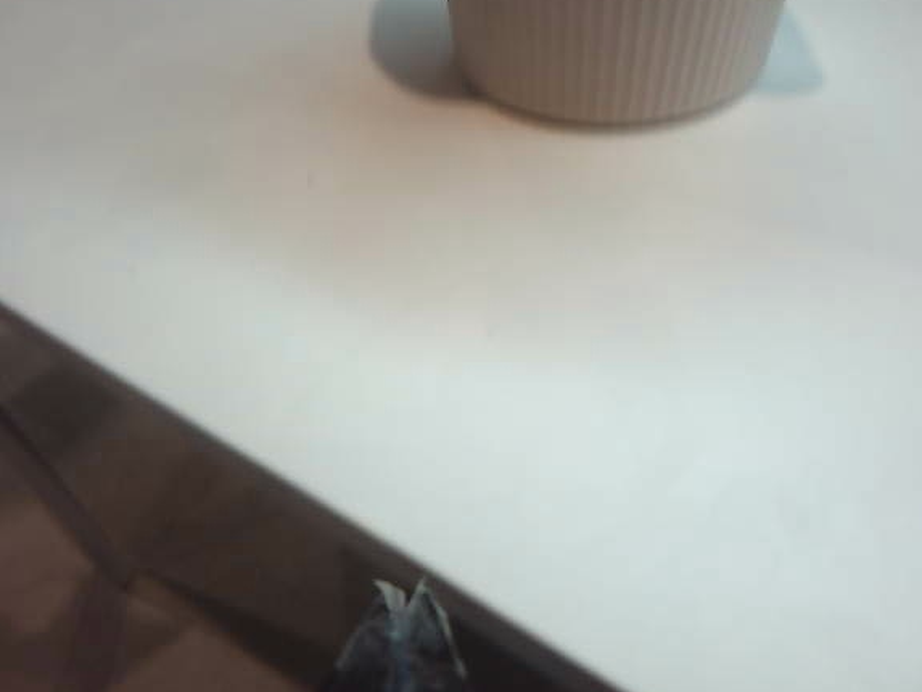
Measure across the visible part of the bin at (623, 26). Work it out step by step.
True span ≈ 17.8 cm
Edge pixels: (452, 32), (774, 32)
Span in pixels = 774 - 452 = 322 px
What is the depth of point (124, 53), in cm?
51.6
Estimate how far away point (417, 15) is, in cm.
53.4
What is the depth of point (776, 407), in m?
0.262
